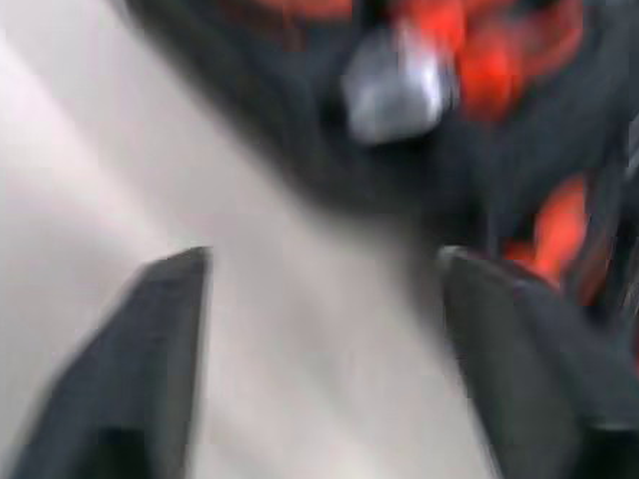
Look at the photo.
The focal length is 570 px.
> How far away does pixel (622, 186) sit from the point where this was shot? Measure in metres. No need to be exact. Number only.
0.18
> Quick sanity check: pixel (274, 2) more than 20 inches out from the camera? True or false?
false
